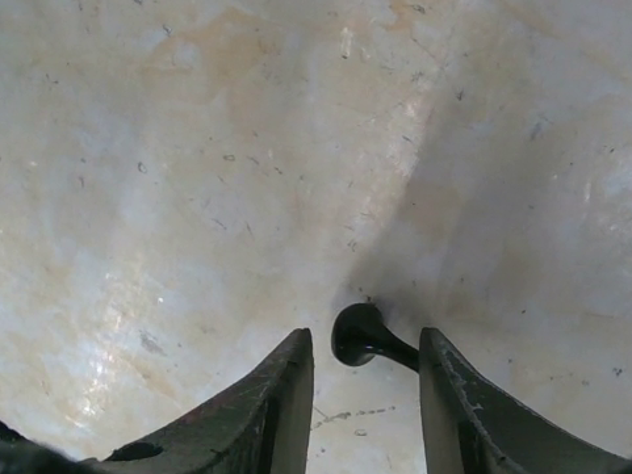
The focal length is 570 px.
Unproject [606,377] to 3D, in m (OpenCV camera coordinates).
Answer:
(0.076, 0.037, 0.140)

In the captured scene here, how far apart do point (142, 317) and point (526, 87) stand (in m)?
0.137

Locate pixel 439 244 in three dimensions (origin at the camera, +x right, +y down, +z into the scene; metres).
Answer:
(0.032, 0.002, 0.146)

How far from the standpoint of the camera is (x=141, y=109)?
6.50 inches

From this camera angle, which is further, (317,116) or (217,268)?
(217,268)

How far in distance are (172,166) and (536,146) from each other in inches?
3.92

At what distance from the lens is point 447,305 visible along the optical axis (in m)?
0.150

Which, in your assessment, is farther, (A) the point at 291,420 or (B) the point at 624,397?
(B) the point at 624,397

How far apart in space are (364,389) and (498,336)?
0.147 feet

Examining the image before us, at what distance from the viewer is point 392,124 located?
0.140 m

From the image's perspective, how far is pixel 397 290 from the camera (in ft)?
0.507

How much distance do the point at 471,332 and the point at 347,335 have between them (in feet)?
0.111

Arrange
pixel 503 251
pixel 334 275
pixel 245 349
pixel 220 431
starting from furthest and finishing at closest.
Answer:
pixel 245 349 → pixel 334 275 → pixel 503 251 → pixel 220 431

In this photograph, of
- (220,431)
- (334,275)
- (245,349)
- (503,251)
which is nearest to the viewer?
(220,431)

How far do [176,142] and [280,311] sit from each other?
2.22 inches

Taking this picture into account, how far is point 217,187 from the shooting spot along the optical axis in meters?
0.165

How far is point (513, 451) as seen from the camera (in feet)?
0.229

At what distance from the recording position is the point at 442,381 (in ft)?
0.336

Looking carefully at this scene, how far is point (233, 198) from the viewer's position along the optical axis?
16.4 cm

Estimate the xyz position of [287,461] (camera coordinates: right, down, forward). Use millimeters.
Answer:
(-5, 40, 100)

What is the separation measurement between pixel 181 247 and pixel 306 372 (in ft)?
0.227

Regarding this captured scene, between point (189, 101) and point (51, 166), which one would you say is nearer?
point (189, 101)

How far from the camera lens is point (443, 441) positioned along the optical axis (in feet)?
0.314
